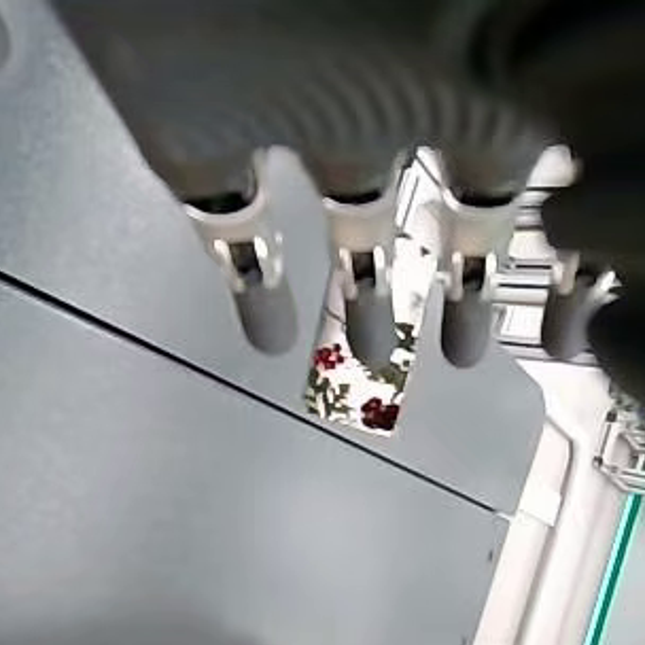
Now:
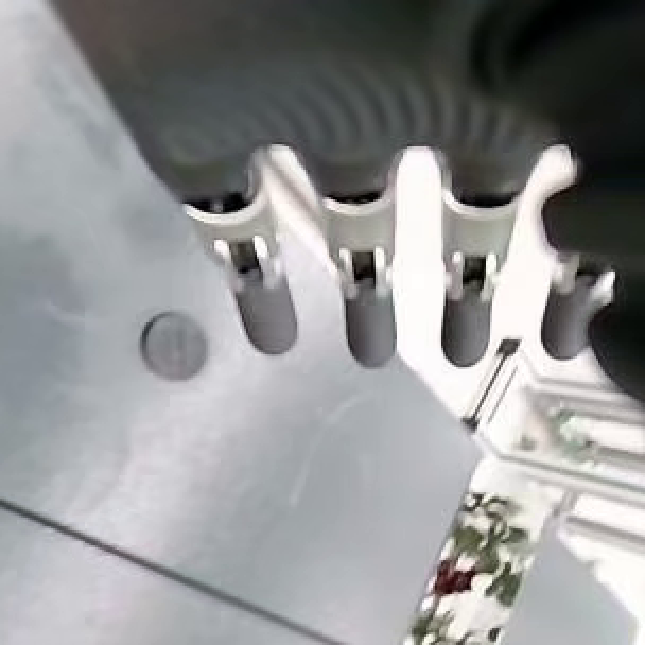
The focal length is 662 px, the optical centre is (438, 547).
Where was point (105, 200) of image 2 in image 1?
out of view
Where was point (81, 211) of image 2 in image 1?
out of view
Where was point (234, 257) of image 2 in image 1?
on the gripper
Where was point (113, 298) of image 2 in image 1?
out of view
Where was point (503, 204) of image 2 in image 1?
on the gripper
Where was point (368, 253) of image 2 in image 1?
on the gripper
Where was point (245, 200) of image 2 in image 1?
on the gripper
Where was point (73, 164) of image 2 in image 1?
out of view
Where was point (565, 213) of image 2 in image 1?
on the gripper
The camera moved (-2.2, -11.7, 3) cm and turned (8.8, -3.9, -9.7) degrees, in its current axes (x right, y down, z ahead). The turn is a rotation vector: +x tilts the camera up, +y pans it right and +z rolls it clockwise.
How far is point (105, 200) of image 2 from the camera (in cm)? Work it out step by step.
Same point in image 1: out of view, so can't triangulate
Depth by eye ≈ 28.0 cm
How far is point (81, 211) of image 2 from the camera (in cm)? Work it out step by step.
Same point in image 1: out of view, so can't triangulate
Depth by eye ≈ 27.4 cm
